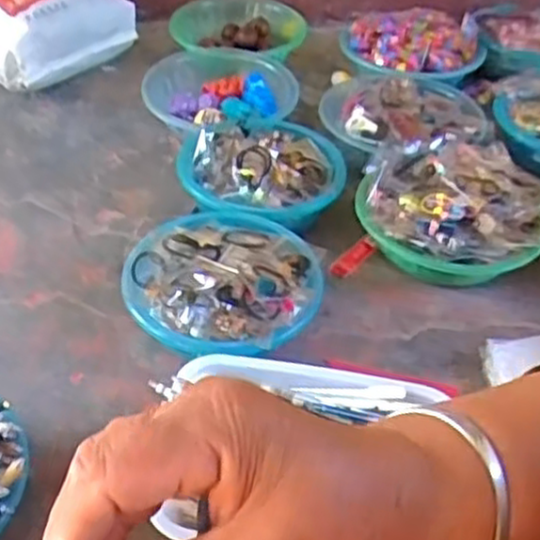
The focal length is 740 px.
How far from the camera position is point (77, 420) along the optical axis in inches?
30.68

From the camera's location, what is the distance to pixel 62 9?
51.38 inches

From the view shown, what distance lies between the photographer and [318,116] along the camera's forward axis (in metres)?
1.21

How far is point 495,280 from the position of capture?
970 millimetres

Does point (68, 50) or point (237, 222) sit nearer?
point (237, 222)

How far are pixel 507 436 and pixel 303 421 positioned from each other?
0.08 m

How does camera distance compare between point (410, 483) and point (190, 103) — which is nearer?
point (410, 483)

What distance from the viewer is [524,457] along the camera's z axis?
10.32 inches

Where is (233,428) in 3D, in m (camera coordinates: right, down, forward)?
(-0.010, 0.045, 0.209)

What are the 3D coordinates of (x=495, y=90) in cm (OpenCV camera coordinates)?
(35.6, -28.4, 124.2)

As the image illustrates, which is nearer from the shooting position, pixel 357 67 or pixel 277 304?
pixel 277 304

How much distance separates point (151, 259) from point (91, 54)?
63.1cm

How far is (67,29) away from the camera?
1298mm

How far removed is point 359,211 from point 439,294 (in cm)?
14.9

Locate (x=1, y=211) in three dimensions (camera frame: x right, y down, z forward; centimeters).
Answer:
(-38.7, -8.5, 104.6)

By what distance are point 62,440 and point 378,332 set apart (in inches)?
15.53

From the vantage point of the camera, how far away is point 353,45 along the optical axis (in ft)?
4.49

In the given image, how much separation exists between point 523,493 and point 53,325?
0.72 m

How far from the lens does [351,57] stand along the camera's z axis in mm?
1358

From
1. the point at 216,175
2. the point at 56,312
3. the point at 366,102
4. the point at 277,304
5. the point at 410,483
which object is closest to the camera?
the point at 410,483

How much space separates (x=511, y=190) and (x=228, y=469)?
0.86 meters

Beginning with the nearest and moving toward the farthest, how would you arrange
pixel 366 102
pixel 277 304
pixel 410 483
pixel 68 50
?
pixel 410 483 → pixel 277 304 → pixel 366 102 → pixel 68 50

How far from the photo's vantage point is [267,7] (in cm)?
151.3
